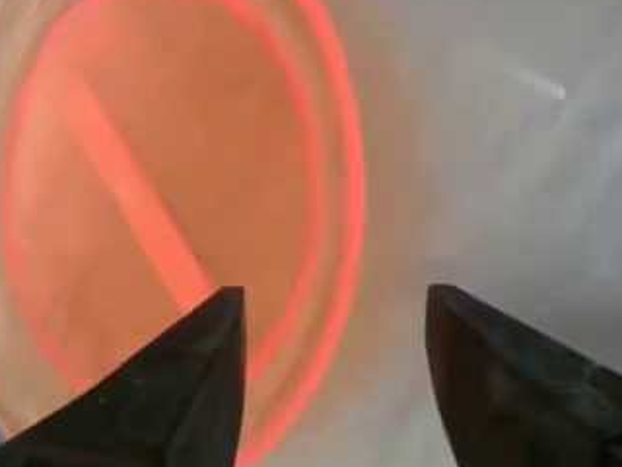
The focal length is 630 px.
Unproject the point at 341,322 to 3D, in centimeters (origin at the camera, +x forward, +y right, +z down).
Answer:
(14.4, 0.7, 2.0)

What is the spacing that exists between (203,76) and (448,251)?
81 mm

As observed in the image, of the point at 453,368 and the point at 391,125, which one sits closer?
the point at 453,368

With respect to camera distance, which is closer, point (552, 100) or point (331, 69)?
point (552, 100)

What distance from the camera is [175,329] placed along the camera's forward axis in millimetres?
86

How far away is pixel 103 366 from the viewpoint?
0.190 m

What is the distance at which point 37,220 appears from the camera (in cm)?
21.0

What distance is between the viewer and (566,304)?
0.117 metres

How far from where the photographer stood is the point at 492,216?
0.123m

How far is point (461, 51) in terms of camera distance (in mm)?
125

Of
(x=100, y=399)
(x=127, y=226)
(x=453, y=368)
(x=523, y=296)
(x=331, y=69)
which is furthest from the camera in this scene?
(x=127, y=226)

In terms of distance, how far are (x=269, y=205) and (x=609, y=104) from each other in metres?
0.078

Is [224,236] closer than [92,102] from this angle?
Yes

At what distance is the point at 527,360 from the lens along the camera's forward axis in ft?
0.256

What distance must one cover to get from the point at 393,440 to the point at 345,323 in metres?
0.027

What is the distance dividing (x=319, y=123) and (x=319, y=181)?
14mm

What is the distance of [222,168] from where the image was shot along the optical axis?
164mm

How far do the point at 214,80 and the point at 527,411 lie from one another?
0.118 m

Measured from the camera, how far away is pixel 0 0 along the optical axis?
0.213m

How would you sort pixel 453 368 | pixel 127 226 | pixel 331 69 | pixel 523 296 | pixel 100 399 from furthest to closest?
1. pixel 127 226
2. pixel 331 69
3. pixel 523 296
4. pixel 453 368
5. pixel 100 399

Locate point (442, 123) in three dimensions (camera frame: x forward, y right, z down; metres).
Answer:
(0.128, 0.027, -0.022)

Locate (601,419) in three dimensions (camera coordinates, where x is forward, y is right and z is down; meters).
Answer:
(0.064, 0.029, 0.018)
